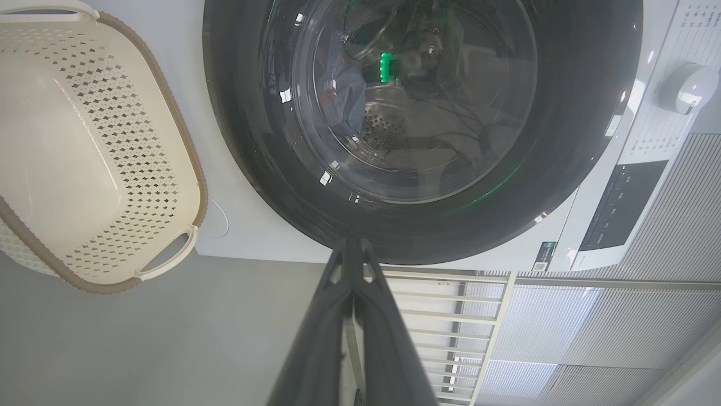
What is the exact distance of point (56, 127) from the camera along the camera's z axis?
1.129 ft

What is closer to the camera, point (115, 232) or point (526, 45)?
point (526, 45)

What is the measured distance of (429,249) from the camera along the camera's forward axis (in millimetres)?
397

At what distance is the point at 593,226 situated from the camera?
371mm

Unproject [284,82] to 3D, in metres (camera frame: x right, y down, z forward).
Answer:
(-0.096, -0.144, 0.345)

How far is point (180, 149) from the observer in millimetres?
407

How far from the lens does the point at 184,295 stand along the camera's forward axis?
1.810 ft

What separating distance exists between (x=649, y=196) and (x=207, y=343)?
837 mm

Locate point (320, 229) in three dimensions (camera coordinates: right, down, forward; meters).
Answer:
(-0.059, 0.049, 0.410)

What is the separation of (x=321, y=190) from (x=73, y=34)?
0.33 m

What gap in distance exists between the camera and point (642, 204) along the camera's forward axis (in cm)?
34.6

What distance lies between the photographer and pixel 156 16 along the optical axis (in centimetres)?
32.9

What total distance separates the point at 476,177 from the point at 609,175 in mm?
153

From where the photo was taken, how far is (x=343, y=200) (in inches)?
15.89

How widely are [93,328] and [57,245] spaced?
0.13 metres

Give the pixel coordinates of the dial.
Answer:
(684, 87)
